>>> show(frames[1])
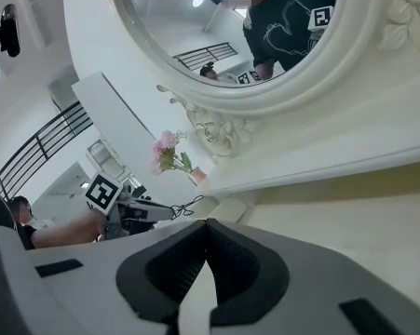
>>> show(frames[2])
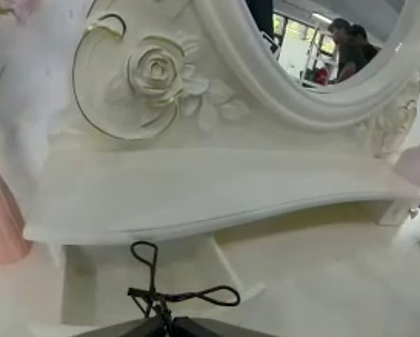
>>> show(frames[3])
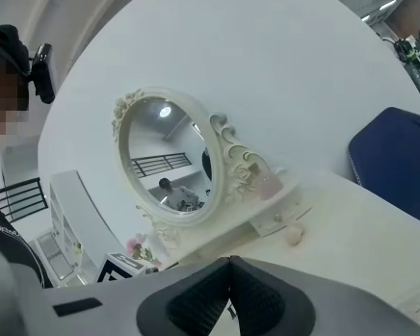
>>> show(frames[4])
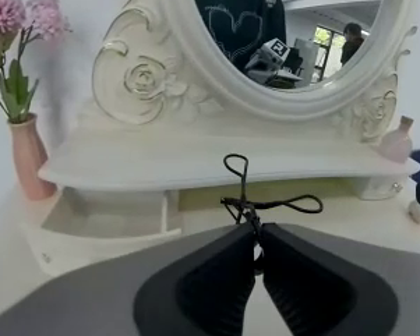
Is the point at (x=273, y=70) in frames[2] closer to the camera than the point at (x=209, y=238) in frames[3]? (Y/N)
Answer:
Y
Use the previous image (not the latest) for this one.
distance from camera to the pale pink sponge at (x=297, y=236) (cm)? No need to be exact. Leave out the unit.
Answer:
25
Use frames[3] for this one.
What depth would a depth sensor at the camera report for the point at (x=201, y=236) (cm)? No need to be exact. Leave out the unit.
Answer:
60
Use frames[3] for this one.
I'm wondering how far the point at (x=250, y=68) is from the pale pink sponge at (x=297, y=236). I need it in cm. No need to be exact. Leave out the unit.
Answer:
53
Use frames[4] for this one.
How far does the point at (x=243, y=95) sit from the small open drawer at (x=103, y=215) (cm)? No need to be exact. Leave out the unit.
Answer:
29
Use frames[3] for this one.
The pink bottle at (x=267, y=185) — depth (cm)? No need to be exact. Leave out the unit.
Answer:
37
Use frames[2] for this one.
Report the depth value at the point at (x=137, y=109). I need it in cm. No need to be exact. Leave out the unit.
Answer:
25
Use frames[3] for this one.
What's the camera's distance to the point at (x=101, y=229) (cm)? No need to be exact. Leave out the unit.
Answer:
96
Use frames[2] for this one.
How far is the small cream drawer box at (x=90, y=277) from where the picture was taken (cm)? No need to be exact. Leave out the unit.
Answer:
20
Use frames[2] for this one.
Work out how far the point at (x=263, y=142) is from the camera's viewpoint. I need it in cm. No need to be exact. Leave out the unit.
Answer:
34
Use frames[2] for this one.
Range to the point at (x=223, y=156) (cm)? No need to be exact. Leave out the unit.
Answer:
32
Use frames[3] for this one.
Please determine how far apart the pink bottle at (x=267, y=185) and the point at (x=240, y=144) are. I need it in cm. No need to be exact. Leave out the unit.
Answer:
17
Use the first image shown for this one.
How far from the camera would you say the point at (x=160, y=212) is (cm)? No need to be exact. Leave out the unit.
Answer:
30
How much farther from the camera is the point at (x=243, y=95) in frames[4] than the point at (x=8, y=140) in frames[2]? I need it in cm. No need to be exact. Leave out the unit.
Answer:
11
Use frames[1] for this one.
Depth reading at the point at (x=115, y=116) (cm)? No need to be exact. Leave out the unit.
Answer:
80
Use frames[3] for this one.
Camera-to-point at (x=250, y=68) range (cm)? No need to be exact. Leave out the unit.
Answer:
46
